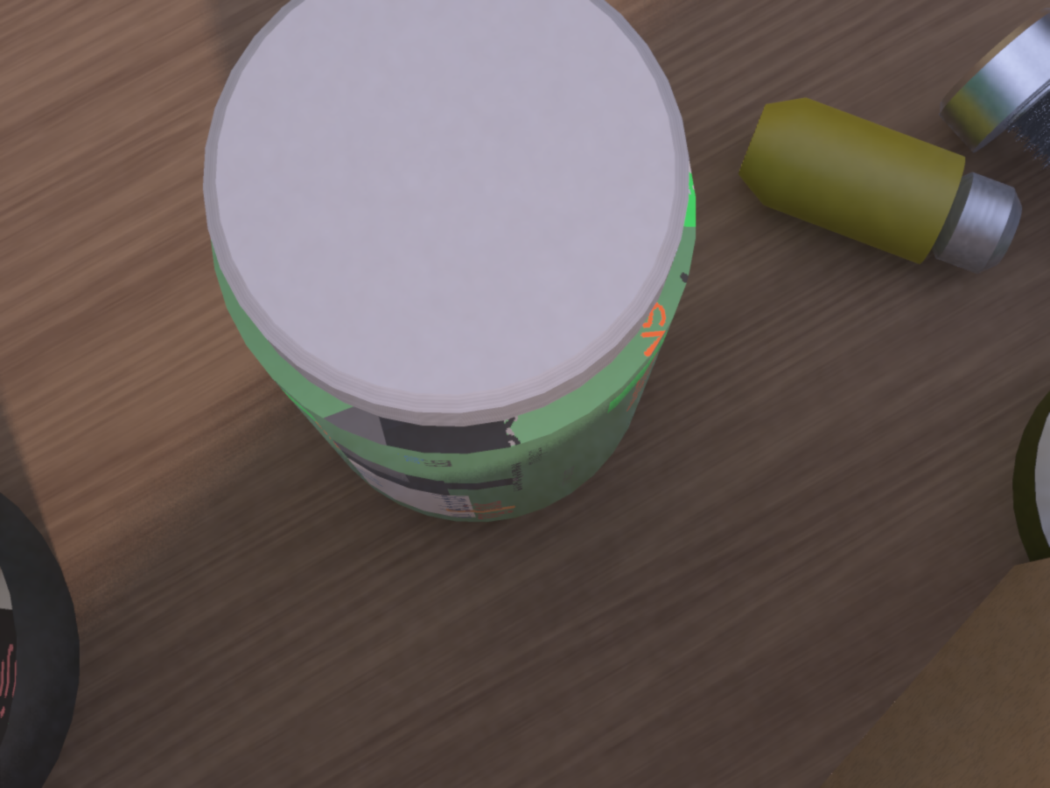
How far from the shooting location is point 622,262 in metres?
0.20

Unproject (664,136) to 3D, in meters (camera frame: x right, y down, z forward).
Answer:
(0.018, -0.033, 0.203)

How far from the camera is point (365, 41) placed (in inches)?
8.10

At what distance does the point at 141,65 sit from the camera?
338mm

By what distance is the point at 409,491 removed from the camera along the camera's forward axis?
10.86 inches

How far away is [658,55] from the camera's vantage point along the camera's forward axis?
1.109ft

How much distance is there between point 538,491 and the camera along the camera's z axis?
283 mm

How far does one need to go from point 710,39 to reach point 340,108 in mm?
153

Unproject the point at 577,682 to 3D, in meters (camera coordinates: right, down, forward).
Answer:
(0.010, 0.057, 0.316)

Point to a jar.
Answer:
(453,236)

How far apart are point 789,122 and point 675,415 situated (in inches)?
2.45

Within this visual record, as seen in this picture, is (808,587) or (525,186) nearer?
(525,186)

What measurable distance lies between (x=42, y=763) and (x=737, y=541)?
5.53 inches

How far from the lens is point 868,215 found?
0.31m

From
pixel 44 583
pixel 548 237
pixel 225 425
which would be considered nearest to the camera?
pixel 548 237

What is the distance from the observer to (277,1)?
34.0 cm

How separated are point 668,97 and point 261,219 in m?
0.05

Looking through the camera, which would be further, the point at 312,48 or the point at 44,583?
the point at 44,583
